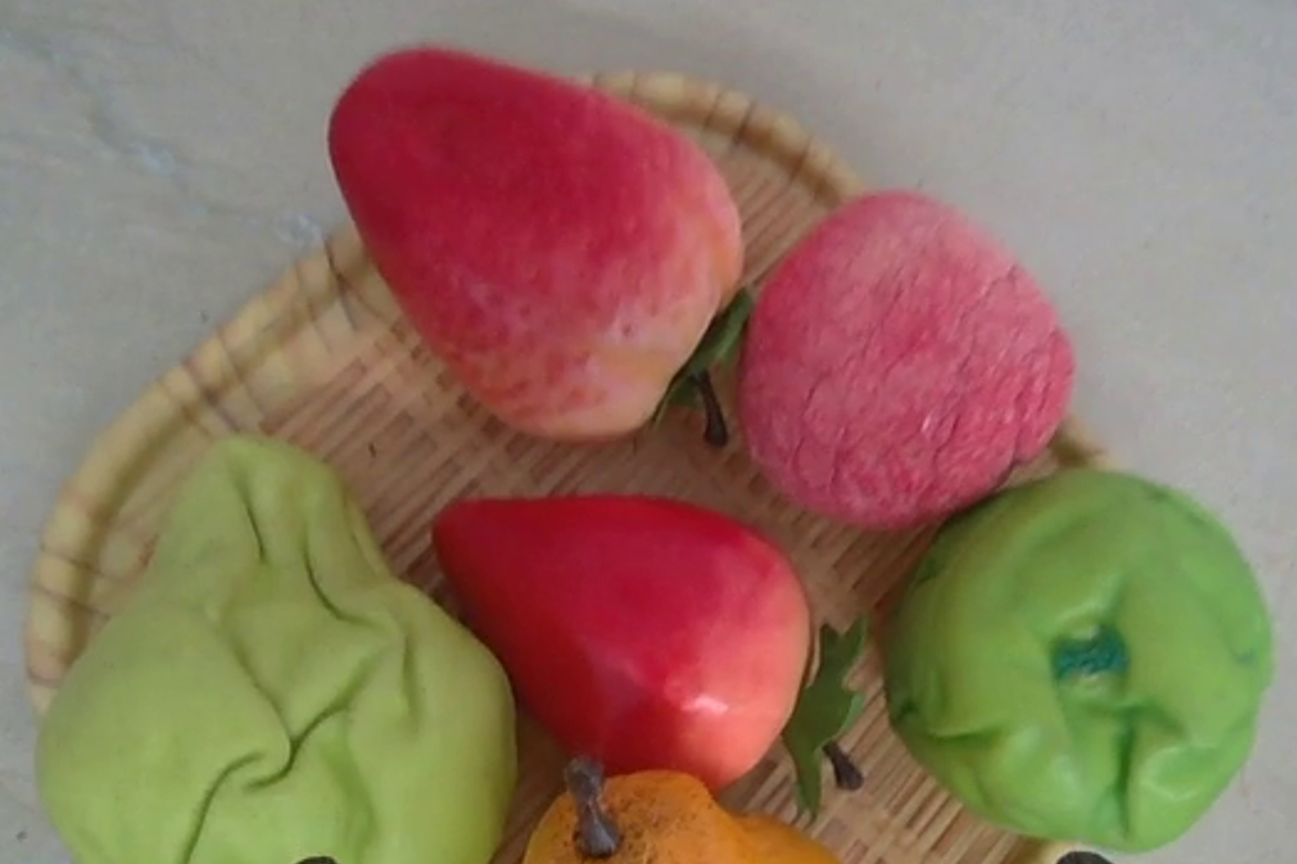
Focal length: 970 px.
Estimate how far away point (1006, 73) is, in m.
0.252
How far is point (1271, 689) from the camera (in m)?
0.254
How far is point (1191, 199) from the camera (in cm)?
26.2
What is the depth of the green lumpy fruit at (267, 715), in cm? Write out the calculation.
Physical size ≈ 6.6 cm
Opposite edges: (107, 620), (494, 851)
Size in pixels = √((494 − 107)² + (851 − 620)²) = 451 px
Depth = focal length × physical size / size in pixels = 970 × 6.6 / 451 = 14.2 cm
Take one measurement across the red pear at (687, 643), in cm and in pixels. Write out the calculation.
Physical size ≈ 7.0 cm
Opposite edges: (460, 605), (846, 671)
Size in pixels = √((846 − 460)² + (671 − 605)²) = 392 px
